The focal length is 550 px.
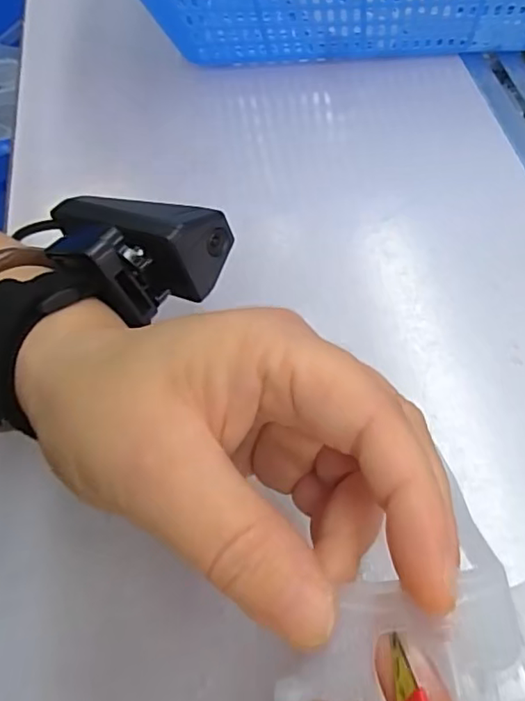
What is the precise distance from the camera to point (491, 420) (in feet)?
0.803

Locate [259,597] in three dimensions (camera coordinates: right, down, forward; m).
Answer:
(0.003, 0.051, 0.140)

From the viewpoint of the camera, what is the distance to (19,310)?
0.654ft

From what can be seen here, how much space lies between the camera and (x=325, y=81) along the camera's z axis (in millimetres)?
344

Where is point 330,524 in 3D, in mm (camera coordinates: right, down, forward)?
(21, 42, 159)

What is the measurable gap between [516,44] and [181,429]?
32.7cm

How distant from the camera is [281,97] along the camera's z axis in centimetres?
35.8

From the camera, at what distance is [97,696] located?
0.252m

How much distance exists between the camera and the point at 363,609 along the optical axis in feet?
0.466

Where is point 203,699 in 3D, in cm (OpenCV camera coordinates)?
(-1.4, 11.8, 24.2)

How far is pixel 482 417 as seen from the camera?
0.808 ft

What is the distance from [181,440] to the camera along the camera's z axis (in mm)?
143

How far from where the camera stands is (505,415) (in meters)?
0.244
